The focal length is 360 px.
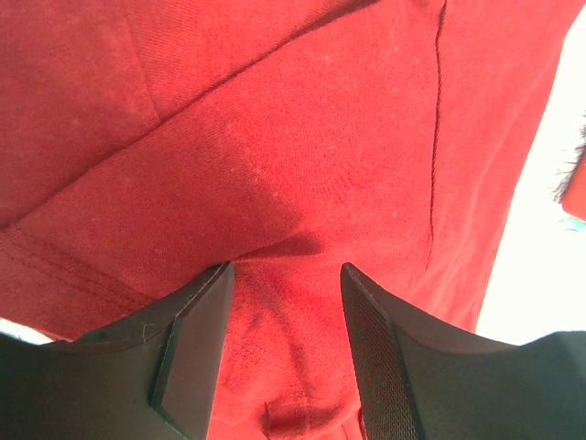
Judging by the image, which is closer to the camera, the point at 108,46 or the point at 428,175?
the point at 108,46

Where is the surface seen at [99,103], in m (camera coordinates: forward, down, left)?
(0.098, -0.033, 0.051)

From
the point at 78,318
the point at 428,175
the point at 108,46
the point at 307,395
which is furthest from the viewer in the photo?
the point at 307,395

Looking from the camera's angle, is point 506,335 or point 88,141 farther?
point 506,335

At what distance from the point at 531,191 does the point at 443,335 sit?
23.0 cm

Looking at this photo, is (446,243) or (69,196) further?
(446,243)

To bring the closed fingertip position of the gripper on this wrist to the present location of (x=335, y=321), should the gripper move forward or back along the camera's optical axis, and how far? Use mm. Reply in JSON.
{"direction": "forward", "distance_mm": 28}

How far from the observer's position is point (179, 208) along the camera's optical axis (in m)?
0.120

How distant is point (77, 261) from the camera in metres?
0.114

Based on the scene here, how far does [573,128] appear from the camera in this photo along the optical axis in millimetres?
235

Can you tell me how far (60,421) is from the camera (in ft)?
0.150

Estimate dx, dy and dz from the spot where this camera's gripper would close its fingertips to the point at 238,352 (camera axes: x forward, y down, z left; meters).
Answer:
(0.011, 0.040, 0.020)

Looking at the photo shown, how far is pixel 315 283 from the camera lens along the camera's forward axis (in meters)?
0.161

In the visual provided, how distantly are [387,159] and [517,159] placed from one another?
0.113 m

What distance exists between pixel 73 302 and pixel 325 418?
152 millimetres

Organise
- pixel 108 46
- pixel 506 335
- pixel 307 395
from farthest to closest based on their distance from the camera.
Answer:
pixel 506 335 > pixel 307 395 > pixel 108 46

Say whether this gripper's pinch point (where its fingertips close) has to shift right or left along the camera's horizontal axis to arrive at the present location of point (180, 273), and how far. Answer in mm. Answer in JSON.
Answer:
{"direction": "left", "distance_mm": 37}

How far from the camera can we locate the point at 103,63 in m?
0.094

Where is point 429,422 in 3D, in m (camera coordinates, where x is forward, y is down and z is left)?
(0.062, 0.035, -0.025)

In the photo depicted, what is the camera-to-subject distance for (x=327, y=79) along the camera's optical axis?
12.4 cm

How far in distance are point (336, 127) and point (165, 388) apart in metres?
0.101

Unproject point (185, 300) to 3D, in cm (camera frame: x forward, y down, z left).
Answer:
(9.8, 2.1, 2.7)

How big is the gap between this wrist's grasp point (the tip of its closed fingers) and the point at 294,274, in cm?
0.8

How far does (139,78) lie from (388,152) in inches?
3.92

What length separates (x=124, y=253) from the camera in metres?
0.118

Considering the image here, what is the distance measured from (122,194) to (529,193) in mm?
262

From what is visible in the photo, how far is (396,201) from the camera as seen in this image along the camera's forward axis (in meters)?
0.165
